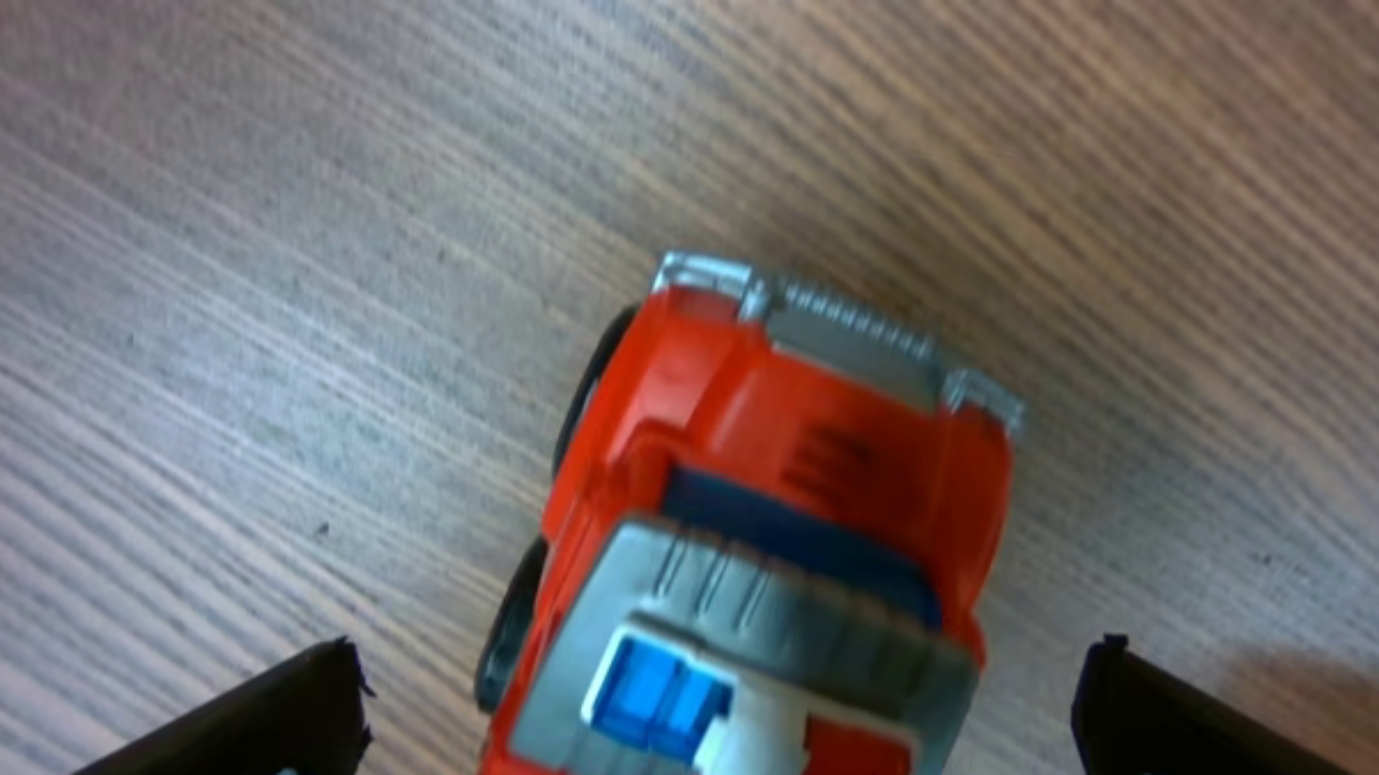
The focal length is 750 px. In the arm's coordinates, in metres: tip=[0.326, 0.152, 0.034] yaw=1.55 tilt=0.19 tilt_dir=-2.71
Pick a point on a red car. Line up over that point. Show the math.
Red car: pixel (734, 656)
Going straight down, the gripper lands at: (716, 679)
Gap right in the image ≈ 0.004 m
Gap up in the image ≈ 0.019 m
Image right, in the arm's axes = (cos(yaw), sin(yaw)) = (cos(1.55), sin(1.55)) = (0.021, 1.000)
Image up, in the arm's axes = (-sin(yaw), cos(yaw)) = (-1.000, 0.021)
Move = gap right × image right + gap up × image up = 0.004 × (0.021, 1.000) + 0.019 × (-1.000, 0.021) = (-0.019, 0.004) m
New position = tip + move = (0.326, 0.152) + (-0.019, 0.004) = (0.307, 0.156) m
Distance to move = √((-0.019)² + 0.004²) = 0.019 m
Already lined up (within 0.02 m)? 0.019 < 0.02, so yes
